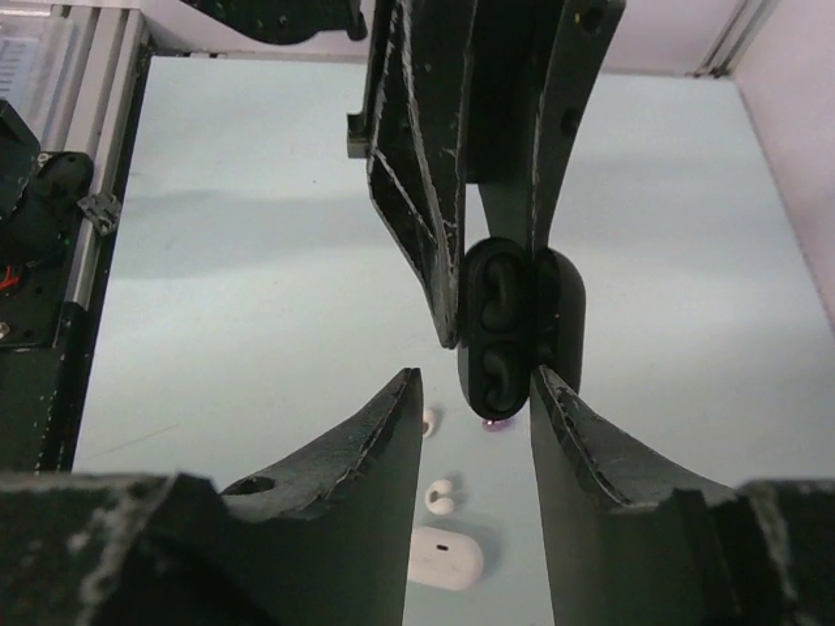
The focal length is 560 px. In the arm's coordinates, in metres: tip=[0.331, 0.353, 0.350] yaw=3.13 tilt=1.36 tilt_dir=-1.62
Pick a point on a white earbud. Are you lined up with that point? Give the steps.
White earbud: pixel (440, 505)
Where the gripper would land if it went straight down: (407, 526)
Gap right in the image ≈ 0.025 m
Gap up in the image ≈ 0.016 m
Image right, in the arm's axes = (cos(yaw), sin(yaw)) = (cos(3.13), sin(3.13)) = (-1.000, 0.012)
Image up, in the arm's axes = (-sin(yaw), cos(yaw)) = (-0.012, -1.000)
Move = gap right × image right + gap up × image up = 0.025 × (-1.000, 0.012) + 0.016 × (-0.012, -1.000) = (-0.025, -0.016) m
Target = tip + move = (0.331, 0.353) + (-0.025, -0.016) = (0.306, 0.337) m
Distance to move = √((-0.025)² + (-0.016)²) = 0.030 m
Lined up (within 0.02 m)? 0.030 ≥ 0.02, so no
